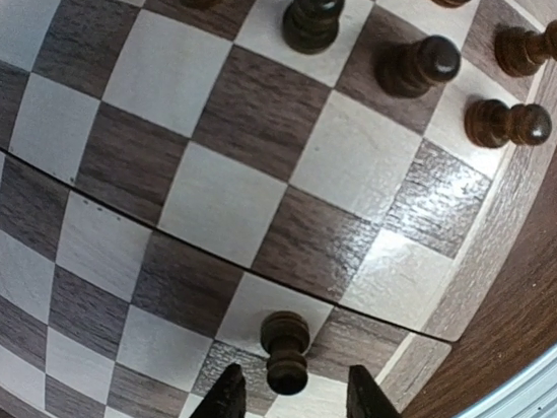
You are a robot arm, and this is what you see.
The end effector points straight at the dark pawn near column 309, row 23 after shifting 2 mm right and 95 mm up.
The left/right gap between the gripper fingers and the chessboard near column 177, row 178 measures 35 mm left.
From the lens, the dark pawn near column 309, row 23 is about 69 mm away.
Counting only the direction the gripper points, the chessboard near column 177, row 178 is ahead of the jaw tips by 25 mm.
